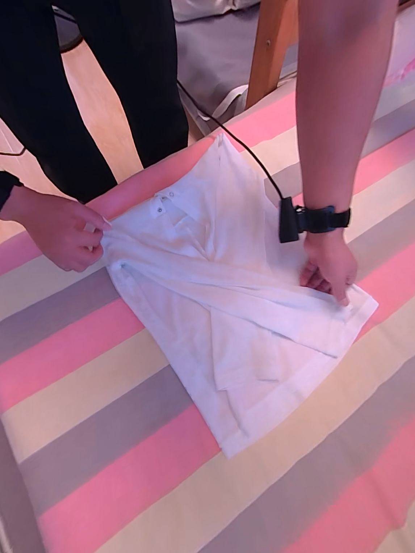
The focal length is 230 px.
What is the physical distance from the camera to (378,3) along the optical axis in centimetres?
20.5

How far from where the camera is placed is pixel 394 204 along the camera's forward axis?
1.639 ft

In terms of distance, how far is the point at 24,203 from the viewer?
34.2cm

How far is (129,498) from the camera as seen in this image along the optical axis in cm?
34.5

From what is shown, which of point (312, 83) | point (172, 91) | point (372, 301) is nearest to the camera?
point (312, 83)

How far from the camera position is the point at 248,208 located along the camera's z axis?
0.493m

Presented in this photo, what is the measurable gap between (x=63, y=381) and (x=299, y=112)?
21.19 inches

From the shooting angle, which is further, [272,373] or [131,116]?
[131,116]

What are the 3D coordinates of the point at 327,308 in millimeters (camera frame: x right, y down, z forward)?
(223, 59, 429)

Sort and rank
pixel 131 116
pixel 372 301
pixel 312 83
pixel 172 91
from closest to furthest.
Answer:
1. pixel 312 83
2. pixel 372 301
3. pixel 172 91
4. pixel 131 116

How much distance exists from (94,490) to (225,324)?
1.023 ft

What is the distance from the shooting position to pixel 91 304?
0.430 metres

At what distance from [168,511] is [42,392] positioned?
0.270 meters

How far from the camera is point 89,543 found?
32.4 cm

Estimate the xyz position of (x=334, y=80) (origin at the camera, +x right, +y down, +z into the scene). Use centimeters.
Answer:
(13.6, -21.0, 24.9)

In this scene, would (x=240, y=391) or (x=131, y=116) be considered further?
(x=131, y=116)

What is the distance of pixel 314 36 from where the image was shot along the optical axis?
0.234 meters

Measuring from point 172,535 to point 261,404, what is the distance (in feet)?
0.704

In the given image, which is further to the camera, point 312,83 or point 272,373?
point 272,373

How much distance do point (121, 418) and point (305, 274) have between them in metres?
0.413

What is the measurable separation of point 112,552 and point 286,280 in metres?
0.488

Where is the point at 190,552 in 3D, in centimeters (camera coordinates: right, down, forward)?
(-2.3, 37.5, 31.4)

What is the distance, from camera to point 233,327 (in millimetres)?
421
